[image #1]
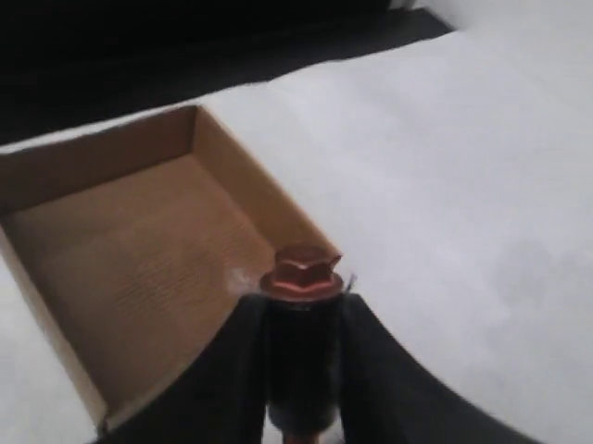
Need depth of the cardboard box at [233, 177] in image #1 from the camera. approx. 36.8cm
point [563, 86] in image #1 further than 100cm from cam no
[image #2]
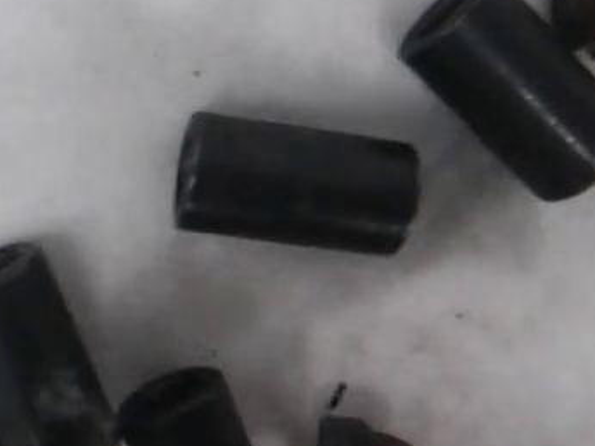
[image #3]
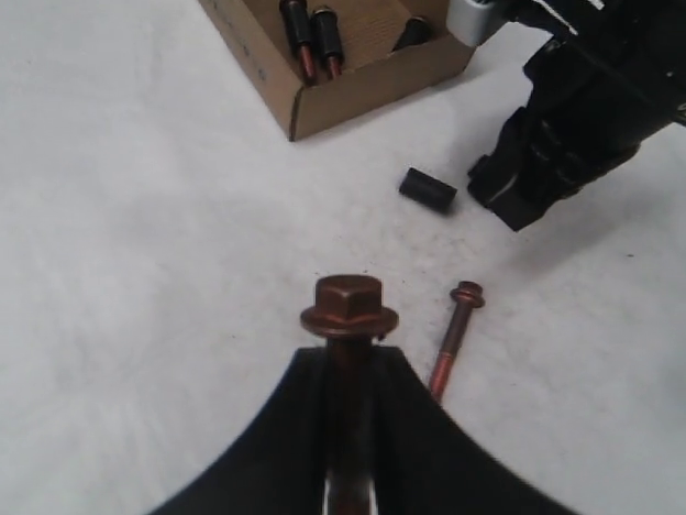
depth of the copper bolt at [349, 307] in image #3 approx. 10.3cm
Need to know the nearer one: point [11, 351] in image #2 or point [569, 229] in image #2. point [11, 351] in image #2
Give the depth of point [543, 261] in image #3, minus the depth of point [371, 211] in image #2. 23.5cm
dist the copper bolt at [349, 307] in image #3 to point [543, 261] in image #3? approx. 28.3cm
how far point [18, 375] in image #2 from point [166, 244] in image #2 approx. 3.2cm
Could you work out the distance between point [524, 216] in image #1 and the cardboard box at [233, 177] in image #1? approx. 29.2cm
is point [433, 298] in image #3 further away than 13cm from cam yes
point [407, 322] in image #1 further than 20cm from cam yes
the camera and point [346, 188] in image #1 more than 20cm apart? yes
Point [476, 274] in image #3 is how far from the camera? approx. 34.0cm
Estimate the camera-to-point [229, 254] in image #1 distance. approx. 33.5cm
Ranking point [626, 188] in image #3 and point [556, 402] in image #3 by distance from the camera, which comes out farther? point [626, 188] in image #3
